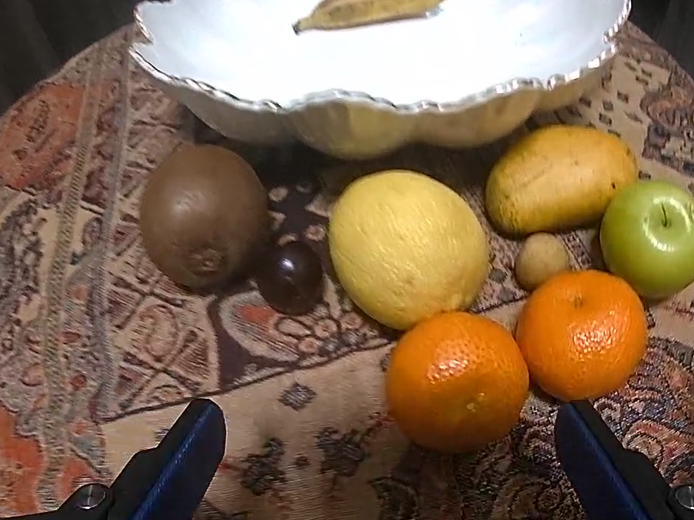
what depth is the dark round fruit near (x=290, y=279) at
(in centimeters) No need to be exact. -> 17 cm.
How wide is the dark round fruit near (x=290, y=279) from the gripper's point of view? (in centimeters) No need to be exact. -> 3 cm.
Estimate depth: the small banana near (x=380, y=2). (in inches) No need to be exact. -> 10 in.
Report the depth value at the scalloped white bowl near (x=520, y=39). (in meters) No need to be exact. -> 0.26 m.
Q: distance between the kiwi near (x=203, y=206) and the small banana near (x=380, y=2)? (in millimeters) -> 199 mm.
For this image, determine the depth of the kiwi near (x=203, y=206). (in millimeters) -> 159 mm.
